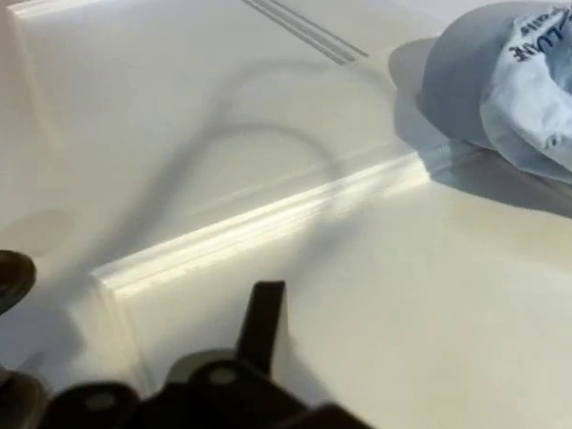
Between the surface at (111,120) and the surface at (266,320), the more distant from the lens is the surface at (111,120).
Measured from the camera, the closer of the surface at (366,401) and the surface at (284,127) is the surface at (366,401).
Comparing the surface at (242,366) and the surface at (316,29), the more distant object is the surface at (316,29).
